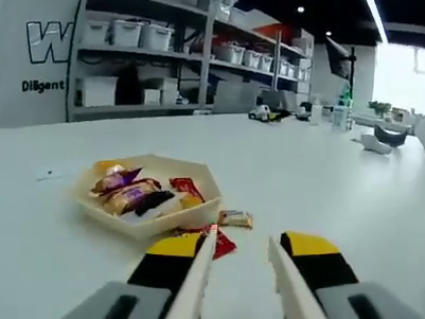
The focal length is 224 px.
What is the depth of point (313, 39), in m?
4.803
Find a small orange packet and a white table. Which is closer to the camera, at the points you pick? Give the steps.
Small orange packet: at (237, 218), depth: about 25.1 cm
White table: at (344, 189), depth: about 37.9 cm
Comparison: 25.1 < 37.9
Answer: small orange packet
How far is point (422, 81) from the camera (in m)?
3.918
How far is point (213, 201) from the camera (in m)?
0.236
